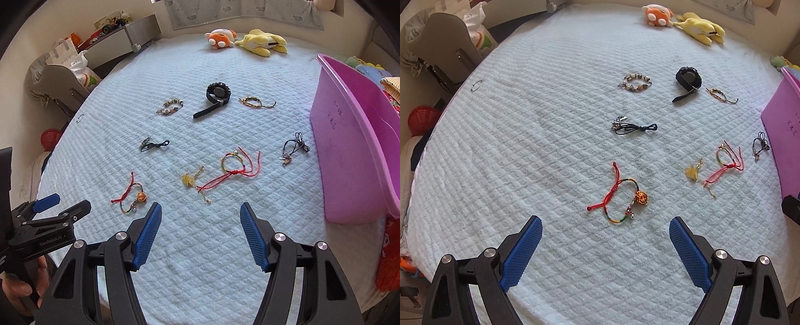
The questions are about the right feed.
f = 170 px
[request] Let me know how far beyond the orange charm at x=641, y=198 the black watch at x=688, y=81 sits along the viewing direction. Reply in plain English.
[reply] I'd say 0.126 meters.
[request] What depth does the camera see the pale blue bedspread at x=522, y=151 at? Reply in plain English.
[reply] Somewhere near 0.296 meters.
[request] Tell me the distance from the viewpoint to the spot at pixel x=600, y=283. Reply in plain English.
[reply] Its depth is about 0.197 meters.
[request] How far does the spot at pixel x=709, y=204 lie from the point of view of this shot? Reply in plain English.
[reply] 0.238 meters or so.
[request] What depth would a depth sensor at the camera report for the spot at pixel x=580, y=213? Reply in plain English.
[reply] The depth is 0.243 meters.
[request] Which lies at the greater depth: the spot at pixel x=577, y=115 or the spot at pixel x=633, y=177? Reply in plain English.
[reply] The spot at pixel x=577, y=115 is deeper.
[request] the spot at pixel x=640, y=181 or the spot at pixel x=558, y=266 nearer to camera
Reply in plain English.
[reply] The spot at pixel x=558, y=266 is in front.
